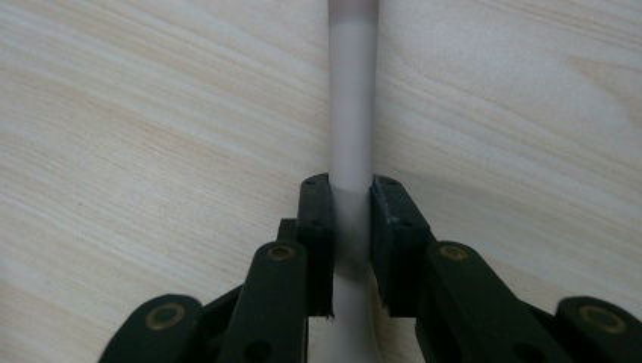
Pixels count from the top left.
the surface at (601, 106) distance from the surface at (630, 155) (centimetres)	2
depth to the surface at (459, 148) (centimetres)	11
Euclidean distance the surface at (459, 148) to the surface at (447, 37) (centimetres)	4
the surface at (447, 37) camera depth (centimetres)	11
